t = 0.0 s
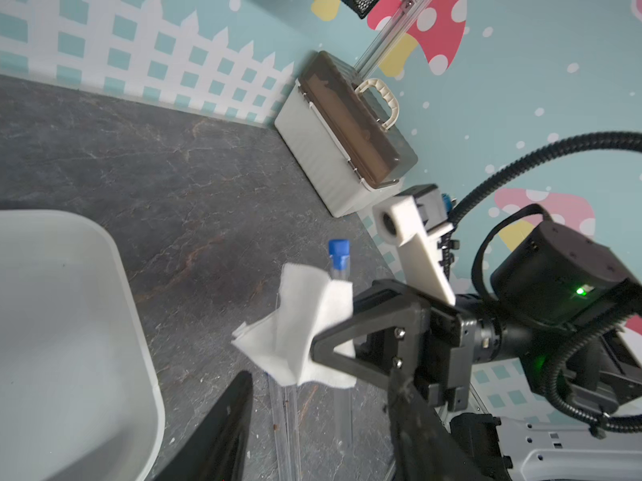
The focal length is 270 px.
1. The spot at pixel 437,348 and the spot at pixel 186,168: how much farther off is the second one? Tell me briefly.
It's 10.8 inches farther away.
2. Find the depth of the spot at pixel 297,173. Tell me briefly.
It's 27.1 inches away.
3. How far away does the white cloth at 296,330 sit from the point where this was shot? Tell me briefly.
It's 7.7 inches away.
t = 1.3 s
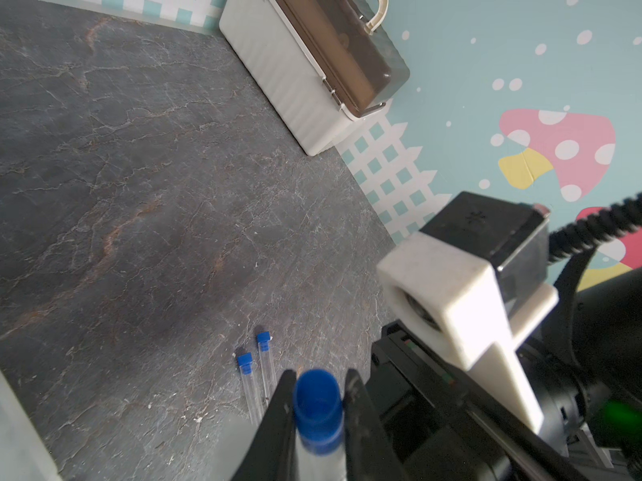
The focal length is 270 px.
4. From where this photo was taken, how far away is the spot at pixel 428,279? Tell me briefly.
It's roughly 3.2 inches from the lens.
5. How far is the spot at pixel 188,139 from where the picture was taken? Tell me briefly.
The depth is 15.0 inches.
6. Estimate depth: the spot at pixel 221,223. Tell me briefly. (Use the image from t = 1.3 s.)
Estimated at 14.4 inches.
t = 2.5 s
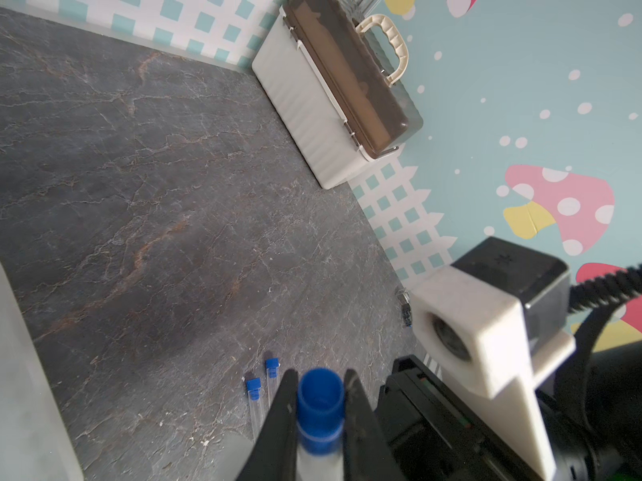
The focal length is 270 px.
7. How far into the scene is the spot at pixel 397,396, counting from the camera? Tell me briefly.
5.7 inches from the camera.
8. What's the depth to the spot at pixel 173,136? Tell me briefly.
It's roughly 14.7 inches from the lens.
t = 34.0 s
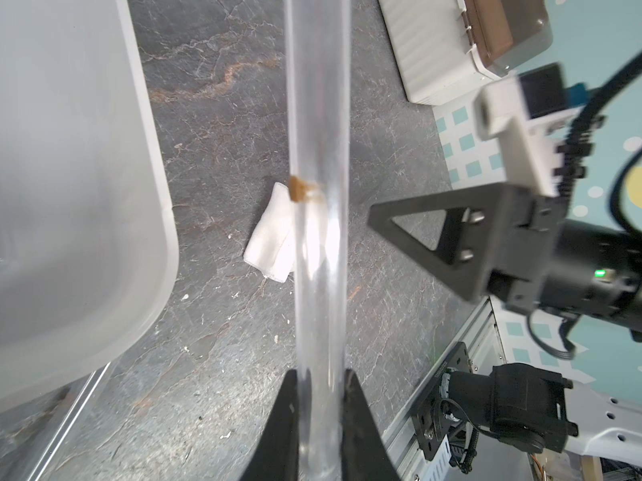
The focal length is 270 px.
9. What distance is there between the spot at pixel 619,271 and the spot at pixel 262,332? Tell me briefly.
About 9.9 inches, straight-line.
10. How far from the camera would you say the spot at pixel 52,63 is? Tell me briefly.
About 6.5 inches from the camera.
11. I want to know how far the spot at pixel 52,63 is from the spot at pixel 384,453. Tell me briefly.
10.2 inches or so.
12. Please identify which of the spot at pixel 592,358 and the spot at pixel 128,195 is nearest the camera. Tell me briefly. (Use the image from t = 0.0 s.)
I'd say the spot at pixel 592,358.
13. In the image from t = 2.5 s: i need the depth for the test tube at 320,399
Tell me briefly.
Close to 3.2 inches.
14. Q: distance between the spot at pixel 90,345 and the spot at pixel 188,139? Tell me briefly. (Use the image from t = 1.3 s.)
The distance is about 10.5 inches.
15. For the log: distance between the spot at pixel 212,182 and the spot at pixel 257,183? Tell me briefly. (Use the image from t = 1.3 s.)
3.0 inches or so.
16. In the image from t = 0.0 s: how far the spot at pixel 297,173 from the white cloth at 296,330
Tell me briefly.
Approximately 21.4 inches.
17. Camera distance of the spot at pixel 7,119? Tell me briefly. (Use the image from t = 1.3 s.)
The camera is 9.9 inches from the spot at pixel 7,119.
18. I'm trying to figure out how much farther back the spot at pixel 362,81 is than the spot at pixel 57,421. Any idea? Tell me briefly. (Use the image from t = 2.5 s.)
Approximately 12.8 inches.
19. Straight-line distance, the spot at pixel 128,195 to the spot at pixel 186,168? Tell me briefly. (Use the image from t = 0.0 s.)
It comes to 4.5 inches.
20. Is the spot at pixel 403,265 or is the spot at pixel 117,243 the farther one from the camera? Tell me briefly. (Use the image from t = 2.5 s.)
The spot at pixel 403,265 sits farther back.
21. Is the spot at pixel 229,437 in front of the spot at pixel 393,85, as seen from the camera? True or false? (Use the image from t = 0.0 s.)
true
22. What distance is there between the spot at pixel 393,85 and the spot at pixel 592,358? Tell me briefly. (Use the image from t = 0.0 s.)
The distance is about 27.6 inches.
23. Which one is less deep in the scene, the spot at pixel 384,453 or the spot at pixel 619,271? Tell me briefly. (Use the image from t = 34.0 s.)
It looks like the spot at pixel 384,453 is nearer.
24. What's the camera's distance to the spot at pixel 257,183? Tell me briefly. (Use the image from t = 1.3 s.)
I'd say 17.2 inches.
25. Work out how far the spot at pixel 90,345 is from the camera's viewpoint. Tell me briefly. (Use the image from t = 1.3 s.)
Approximately 9.2 inches.
